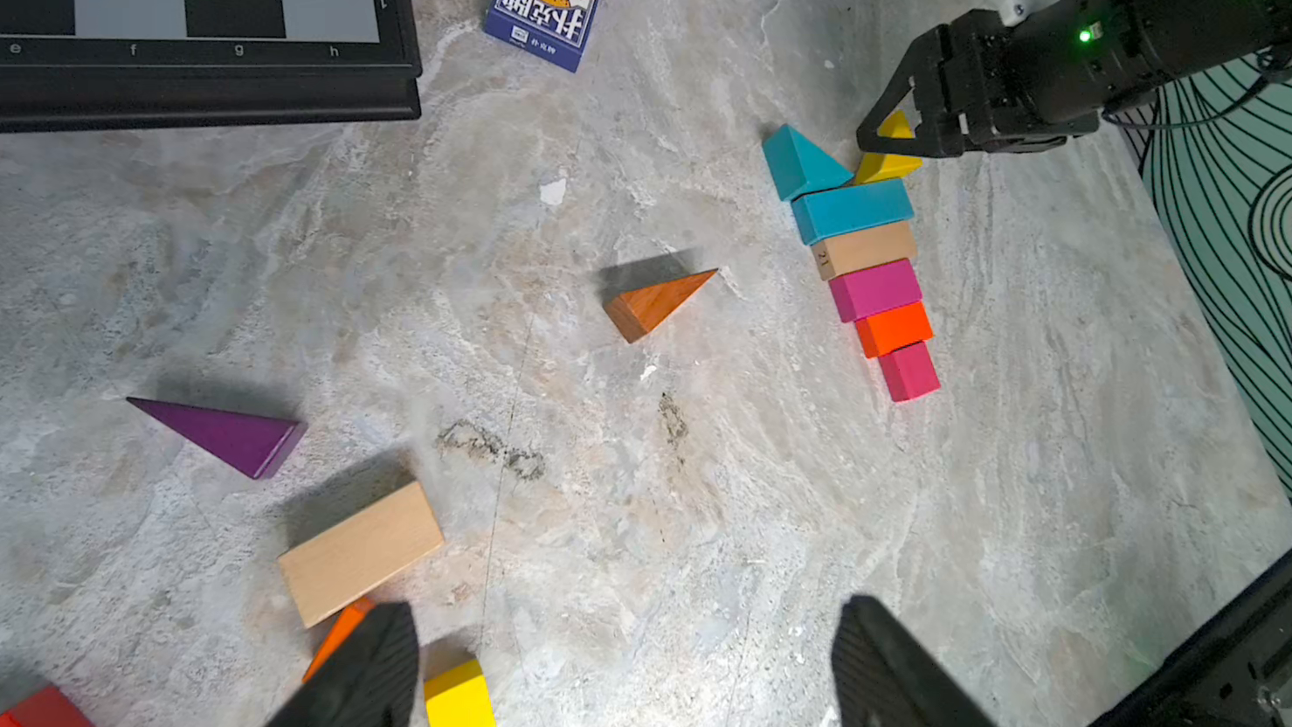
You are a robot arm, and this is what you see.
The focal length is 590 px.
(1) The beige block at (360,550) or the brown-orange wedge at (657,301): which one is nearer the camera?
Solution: beige block
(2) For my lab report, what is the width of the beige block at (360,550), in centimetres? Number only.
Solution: 2.9
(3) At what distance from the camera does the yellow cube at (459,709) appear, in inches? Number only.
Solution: 9.5
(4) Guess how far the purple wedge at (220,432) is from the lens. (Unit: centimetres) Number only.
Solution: 23.7
